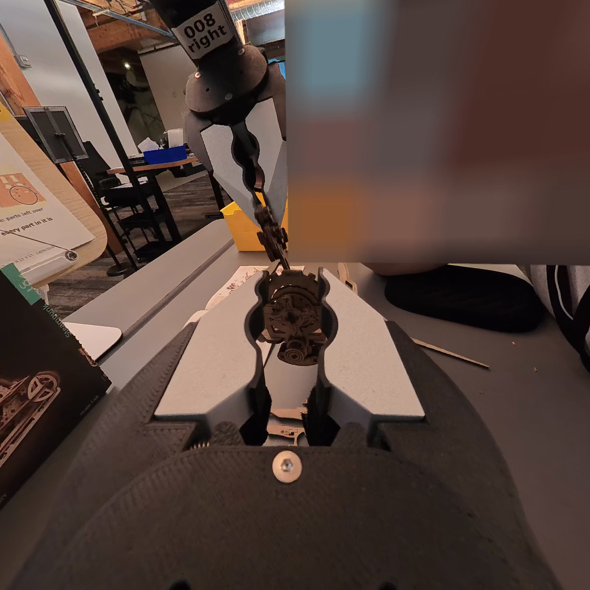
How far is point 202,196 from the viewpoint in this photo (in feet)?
15.332

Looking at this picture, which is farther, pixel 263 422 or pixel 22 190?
pixel 22 190

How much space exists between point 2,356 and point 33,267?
0.349 ft

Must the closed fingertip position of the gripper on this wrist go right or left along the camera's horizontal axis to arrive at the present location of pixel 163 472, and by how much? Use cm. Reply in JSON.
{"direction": "left", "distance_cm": 2.6}

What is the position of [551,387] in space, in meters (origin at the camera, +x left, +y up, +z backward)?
(-0.244, -0.088, -0.236)

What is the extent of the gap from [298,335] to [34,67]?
19.162ft

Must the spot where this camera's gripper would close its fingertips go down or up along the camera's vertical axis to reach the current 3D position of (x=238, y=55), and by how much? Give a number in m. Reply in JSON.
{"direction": "up", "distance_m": 0.179}

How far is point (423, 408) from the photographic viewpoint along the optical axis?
65 millimetres

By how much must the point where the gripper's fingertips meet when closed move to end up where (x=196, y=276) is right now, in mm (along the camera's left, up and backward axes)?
(207, 25, -370)

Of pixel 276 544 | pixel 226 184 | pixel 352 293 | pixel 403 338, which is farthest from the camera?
pixel 226 184

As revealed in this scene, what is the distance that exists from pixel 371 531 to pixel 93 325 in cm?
50.1

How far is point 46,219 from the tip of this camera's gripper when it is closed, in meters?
0.335

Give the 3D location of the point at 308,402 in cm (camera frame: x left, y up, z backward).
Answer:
(-1.3, -10.9, -25.0)

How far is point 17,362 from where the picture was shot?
21.2 cm

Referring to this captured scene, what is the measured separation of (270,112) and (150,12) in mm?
7578

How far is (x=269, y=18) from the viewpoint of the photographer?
476.7 cm

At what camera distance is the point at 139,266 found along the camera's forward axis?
7.713 ft

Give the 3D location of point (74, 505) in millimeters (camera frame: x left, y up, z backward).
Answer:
(43, -41, -49)

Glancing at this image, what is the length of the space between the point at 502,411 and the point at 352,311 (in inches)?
9.00

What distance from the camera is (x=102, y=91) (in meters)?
4.253

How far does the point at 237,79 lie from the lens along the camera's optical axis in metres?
0.195

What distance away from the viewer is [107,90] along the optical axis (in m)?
4.343

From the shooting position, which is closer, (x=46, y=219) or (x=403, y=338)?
(x=403, y=338)

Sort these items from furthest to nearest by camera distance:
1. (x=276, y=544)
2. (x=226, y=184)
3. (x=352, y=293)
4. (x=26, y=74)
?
1. (x=26, y=74)
2. (x=226, y=184)
3. (x=352, y=293)
4. (x=276, y=544)

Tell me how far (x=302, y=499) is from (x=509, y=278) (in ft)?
1.424

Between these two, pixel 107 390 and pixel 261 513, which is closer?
pixel 261 513

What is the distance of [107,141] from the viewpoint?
4.416 metres
